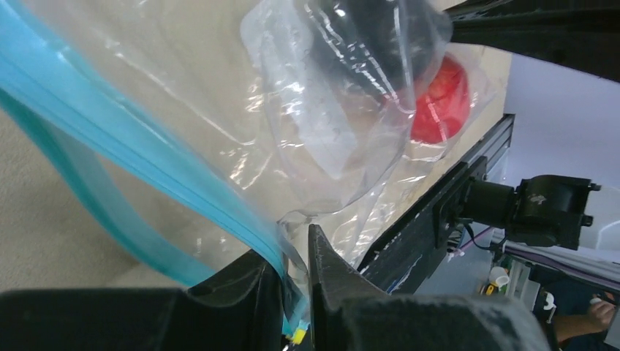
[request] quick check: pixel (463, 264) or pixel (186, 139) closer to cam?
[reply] pixel (186, 139)
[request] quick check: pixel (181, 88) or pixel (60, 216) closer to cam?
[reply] pixel (60, 216)
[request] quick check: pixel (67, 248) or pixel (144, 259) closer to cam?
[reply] pixel (67, 248)
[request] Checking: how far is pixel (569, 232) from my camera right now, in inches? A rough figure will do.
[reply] 14
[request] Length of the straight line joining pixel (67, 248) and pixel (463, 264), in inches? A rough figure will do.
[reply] 24
